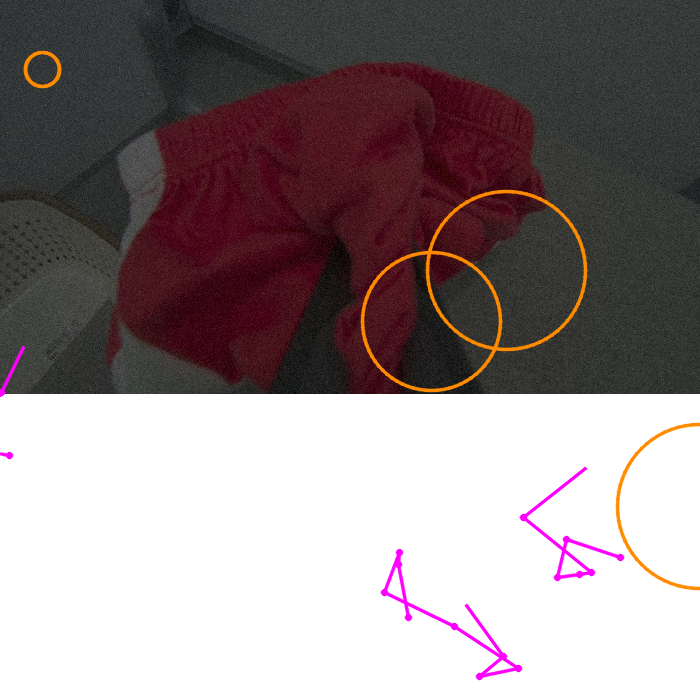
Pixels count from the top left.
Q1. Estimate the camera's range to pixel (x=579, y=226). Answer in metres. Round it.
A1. 0.28m.

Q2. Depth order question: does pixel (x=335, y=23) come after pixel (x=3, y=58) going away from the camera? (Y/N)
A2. Y.

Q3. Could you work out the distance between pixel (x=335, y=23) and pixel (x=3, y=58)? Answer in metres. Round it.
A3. 0.45m.

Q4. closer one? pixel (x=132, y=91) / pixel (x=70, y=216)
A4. Pixel (x=70, y=216).

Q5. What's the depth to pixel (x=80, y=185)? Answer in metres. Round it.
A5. 0.62m.

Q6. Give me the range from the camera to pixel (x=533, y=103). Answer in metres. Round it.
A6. 0.60m.

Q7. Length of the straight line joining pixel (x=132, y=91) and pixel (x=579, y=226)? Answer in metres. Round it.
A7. 0.62m.

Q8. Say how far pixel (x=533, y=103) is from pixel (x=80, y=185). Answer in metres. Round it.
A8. 0.71m.

